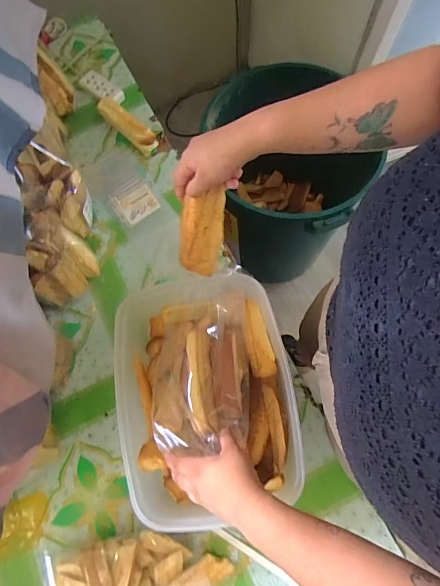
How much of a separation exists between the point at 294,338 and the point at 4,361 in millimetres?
907

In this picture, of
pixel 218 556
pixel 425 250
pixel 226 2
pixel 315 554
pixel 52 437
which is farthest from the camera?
pixel 226 2

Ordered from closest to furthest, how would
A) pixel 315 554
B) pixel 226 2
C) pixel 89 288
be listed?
pixel 315 554 → pixel 89 288 → pixel 226 2

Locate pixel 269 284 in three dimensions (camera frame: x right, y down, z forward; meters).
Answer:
(0.174, -0.029, 1.321)

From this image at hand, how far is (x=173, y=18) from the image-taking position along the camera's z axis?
1360 millimetres

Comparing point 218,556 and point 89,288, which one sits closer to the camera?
point 218,556

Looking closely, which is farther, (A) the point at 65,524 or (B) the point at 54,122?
(B) the point at 54,122

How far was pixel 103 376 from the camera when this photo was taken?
673mm

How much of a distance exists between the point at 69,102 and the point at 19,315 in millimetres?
547

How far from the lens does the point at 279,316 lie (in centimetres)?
126.3

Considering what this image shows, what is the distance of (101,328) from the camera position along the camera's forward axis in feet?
2.282

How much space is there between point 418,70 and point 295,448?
0.463 m

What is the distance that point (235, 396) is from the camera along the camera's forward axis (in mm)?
514

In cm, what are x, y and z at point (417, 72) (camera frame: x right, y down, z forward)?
(17.3, -19.3, 33.2)

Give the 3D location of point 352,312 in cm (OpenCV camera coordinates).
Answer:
(8.4, 1.3, 24.0)

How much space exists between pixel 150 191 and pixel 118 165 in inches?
3.69

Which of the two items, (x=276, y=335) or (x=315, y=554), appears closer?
(x=315, y=554)

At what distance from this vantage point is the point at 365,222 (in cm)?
25.1

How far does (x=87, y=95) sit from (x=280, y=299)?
2.723ft

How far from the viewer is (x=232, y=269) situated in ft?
2.341

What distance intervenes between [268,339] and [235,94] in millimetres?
754

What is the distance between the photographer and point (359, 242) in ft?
0.822

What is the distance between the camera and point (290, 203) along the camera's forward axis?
127.0cm
